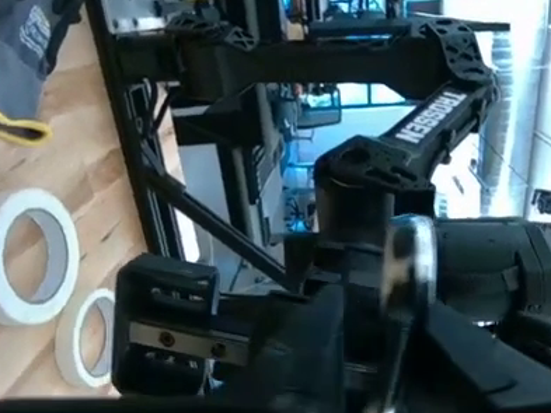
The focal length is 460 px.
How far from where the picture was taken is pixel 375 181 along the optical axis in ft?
0.89

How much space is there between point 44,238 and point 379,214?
12.48 inches

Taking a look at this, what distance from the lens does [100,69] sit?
0.55 meters

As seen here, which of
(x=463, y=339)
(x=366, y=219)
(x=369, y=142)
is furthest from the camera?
(x=369, y=142)

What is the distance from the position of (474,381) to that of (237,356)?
12.6 centimetres

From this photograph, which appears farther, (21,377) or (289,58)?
(289,58)

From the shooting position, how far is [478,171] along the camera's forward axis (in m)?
4.25

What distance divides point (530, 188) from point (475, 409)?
4747 millimetres

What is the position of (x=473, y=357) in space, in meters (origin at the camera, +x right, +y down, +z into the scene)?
(0.029, 0.022, 0.064)

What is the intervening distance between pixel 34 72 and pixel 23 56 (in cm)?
1.8

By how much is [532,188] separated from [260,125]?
3.88 m

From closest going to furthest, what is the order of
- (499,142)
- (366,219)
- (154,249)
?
(366,219) < (154,249) < (499,142)

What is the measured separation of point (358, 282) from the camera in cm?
19.3

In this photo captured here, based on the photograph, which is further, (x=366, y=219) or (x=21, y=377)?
(x=21, y=377)

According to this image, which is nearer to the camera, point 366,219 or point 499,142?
point 366,219

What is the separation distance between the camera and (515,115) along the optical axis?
405.9 centimetres

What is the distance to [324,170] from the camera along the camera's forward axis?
294mm

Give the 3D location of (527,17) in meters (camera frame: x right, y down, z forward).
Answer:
(2.250, -1.692, 3.870)

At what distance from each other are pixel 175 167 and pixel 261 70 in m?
0.29

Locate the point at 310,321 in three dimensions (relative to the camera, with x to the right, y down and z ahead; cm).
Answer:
(0.6, 2.1, 8.0)

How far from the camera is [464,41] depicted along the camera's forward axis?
42.7 cm

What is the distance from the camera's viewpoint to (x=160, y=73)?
22.00 inches

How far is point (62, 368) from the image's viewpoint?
443 mm
